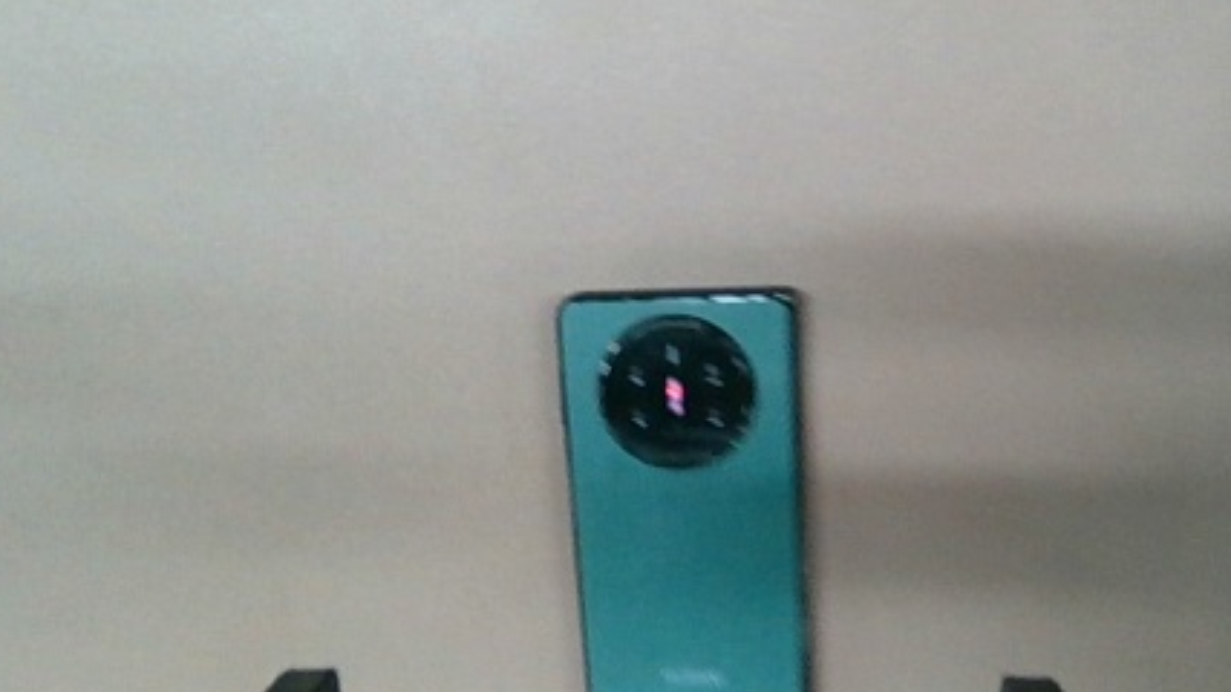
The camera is 324 mm above the table.
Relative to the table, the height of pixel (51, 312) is 0 mm.
